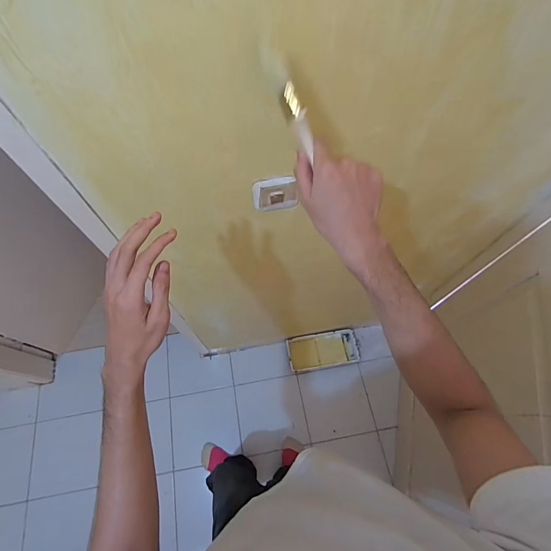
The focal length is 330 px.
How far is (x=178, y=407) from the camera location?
1.432m

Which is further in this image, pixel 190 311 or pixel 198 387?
pixel 198 387

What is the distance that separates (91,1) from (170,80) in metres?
0.093

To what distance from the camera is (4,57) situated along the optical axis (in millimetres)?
316

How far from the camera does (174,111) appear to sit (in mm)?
401

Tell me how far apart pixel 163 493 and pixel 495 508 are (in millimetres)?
1393

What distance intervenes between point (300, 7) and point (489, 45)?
0.807 feet

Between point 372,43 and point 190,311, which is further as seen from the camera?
point 190,311

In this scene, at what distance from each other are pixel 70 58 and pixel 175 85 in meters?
0.103

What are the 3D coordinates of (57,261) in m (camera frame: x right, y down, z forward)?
(-0.933, -0.061, 1.387)

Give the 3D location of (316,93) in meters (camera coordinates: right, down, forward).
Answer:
(0.049, -0.224, 0.407)

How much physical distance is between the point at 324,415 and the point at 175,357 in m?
0.705

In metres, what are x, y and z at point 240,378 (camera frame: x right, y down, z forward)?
(-0.162, 0.460, 1.477)

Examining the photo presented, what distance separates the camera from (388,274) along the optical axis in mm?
361

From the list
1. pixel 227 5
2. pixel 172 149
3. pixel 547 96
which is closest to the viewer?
pixel 227 5

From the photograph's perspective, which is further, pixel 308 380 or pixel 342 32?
pixel 308 380

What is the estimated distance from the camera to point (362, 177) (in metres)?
0.345

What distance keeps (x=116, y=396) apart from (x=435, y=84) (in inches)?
21.55

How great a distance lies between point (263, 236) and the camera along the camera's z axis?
698mm

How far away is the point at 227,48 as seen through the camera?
1.133ft

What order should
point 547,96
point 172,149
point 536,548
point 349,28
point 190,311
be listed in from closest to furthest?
point 536,548, point 349,28, point 172,149, point 547,96, point 190,311

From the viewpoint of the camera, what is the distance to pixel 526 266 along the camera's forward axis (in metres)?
0.807

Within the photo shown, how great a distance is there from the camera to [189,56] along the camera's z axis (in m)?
0.349
